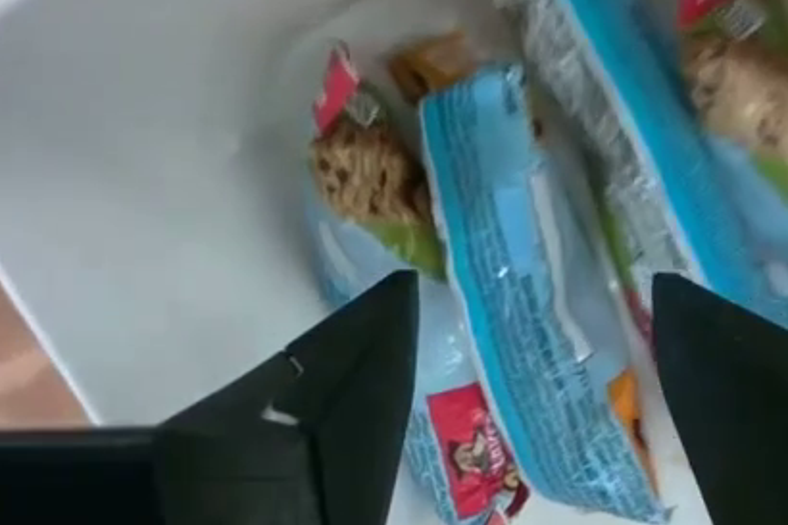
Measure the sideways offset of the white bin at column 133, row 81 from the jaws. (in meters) left 0.067
